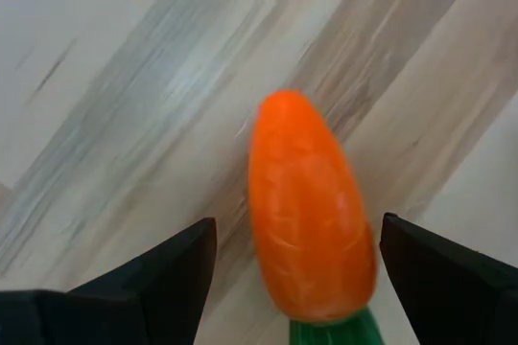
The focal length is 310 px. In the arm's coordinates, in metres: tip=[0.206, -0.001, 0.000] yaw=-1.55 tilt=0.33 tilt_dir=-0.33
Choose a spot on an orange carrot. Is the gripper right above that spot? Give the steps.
Orange carrot: pixel (308, 211)
Going straight down, the gripper lands at: (296, 229)
Error right in the image ≈ 0.000 m
Error up in the image ≈ 0.009 m
Image right, in the arm's axes = (cos(yaw), sin(yaw)) = (cos(-1.55), sin(-1.55)) = (0.021, -1.000)
Image up, in the arm's axes = (-sin(yaw), cos(yaw)) = (1.000, 0.021)
Move = error right × image right + error up × image up = 0.000 × (0.021, -1.000) + 0.009 × (1.000, 0.021) = (0.009, 0.000) m
New position = tip + move = (0.206, -0.001) + (0.009, 0.000) = (0.215, -0.001) m
Length of the move = √(0.009² + 0.000²) = 0.009 m
Lined up (within 0.02 m)? 0.009 < 0.02, so yes
